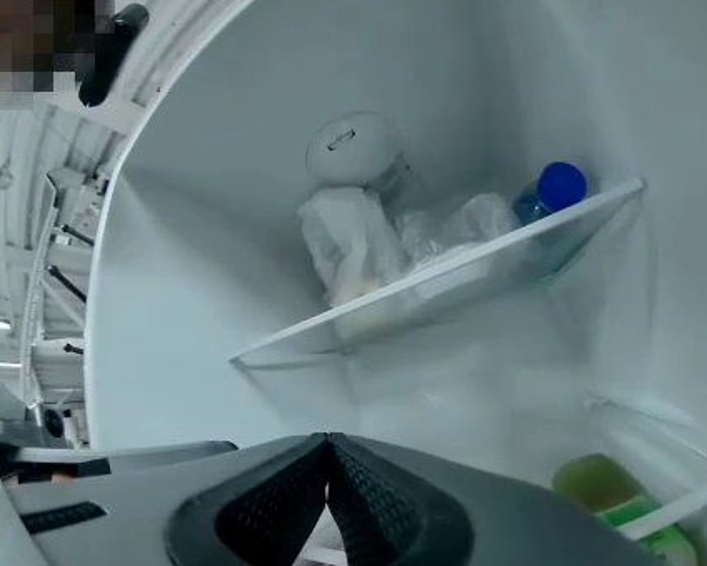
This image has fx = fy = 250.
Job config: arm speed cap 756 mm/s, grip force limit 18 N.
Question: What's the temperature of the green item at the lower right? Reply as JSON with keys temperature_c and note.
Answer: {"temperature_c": null, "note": "can't tell temperature from a photo"}

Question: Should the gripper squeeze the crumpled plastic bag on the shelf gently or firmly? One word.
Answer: Gently

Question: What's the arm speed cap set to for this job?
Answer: The arm speed cap is 756 mm/s.

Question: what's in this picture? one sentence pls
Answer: A gripper is pointed into a white fridge-like compartment with a few items on a shelf, including plastic bags, and a green item lower down on the right.

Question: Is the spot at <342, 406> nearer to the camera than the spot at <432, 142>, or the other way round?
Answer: the spot at <432, 142>

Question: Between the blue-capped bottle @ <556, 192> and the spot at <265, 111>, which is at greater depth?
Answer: the spot at <265, 111>

